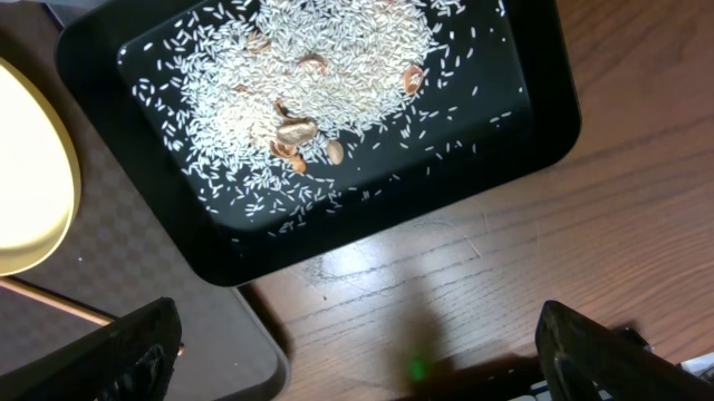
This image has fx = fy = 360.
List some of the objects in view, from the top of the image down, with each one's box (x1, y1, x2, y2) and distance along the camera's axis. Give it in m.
black tray: [56, 0, 580, 285], 0.249 m
gray textured tray: [0, 6, 289, 400], 0.296 m
wooden stick: [0, 277, 184, 355], 0.305 m

